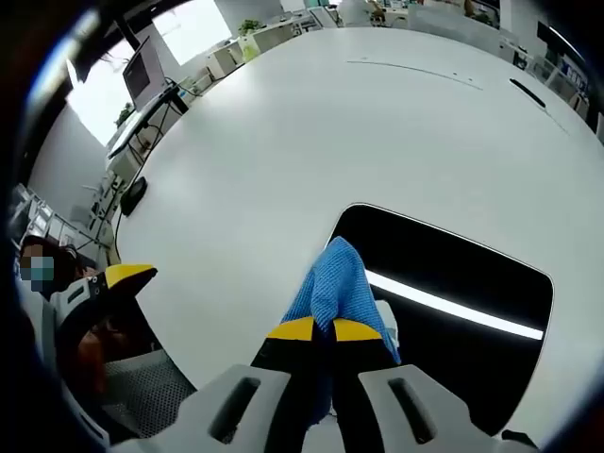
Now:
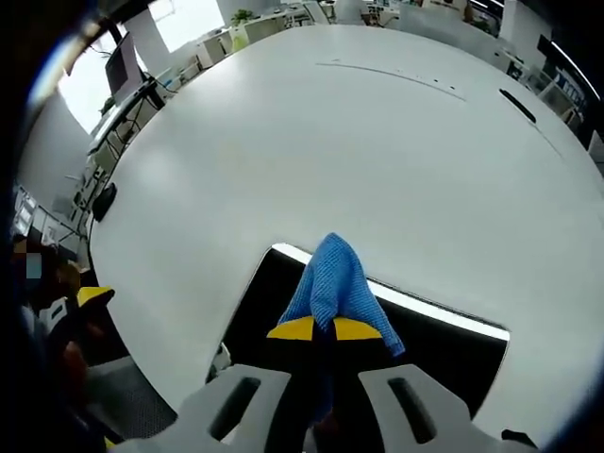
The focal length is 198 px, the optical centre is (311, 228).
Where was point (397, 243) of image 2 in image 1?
[447, 200]
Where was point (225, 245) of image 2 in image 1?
[287, 215]
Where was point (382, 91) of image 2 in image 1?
[405, 83]
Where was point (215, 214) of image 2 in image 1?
[272, 190]
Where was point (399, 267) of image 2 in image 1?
[452, 219]
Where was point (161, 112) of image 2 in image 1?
[186, 115]
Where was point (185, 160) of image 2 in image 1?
[226, 149]
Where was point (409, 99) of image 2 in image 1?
[428, 89]
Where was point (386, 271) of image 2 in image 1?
[443, 223]
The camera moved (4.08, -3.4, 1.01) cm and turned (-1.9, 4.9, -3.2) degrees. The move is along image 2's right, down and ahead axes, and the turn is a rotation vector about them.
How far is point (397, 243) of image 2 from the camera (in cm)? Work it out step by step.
Same point in image 1: (447, 200)
Lens distortion: too large to triangulate
Estimated depth ~ 14.0 cm
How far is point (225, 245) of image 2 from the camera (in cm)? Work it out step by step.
Same point in image 1: (287, 215)
Lens distortion: too large to triangulate
Estimated depth ~ 16.3 cm
